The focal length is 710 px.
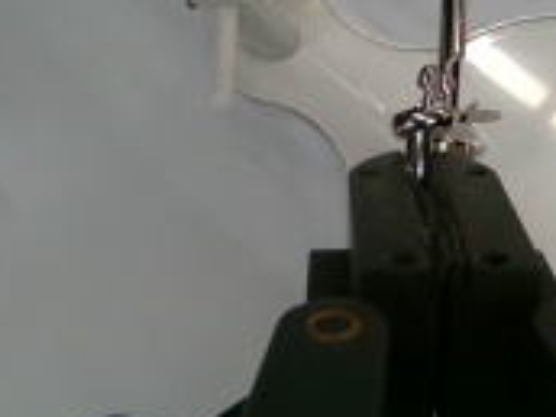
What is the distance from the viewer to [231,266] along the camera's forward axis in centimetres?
33.4

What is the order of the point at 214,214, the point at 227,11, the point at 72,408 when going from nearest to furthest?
the point at 227,11 → the point at 214,214 → the point at 72,408

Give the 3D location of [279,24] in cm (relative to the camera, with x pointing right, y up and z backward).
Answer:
(0.1, 7.7, -29.0)

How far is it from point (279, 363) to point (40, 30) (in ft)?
1.113

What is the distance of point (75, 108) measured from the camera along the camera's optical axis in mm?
360

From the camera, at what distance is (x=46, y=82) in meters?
0.365

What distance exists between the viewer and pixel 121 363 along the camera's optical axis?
1.151 ft

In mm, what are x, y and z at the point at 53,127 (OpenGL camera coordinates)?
(-111, 41, -364)

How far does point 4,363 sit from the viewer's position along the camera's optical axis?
1.216 feet

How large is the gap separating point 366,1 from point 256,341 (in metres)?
0.164

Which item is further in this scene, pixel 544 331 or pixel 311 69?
pixel 311 69

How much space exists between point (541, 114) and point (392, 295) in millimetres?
232

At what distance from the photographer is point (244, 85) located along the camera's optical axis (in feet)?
1.055

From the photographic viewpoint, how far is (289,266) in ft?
1.066

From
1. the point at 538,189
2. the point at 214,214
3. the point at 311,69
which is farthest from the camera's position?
the point at 214,214

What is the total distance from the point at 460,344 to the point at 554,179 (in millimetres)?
224

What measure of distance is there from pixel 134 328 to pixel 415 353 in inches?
11.16

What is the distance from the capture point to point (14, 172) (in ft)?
1.214

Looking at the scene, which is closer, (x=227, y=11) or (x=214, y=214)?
(x=227, y=11)

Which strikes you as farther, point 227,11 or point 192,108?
point 192,108

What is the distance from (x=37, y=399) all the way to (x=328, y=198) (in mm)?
176

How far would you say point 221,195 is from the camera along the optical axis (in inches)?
13.23

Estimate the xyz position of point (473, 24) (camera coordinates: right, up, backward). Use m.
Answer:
(0.087, 0.082, -0.300)
